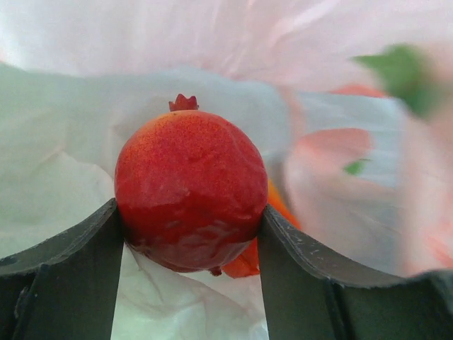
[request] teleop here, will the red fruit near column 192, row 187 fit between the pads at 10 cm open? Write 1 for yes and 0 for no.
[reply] 1
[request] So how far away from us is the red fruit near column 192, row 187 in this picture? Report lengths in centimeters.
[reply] about 11.2 cm
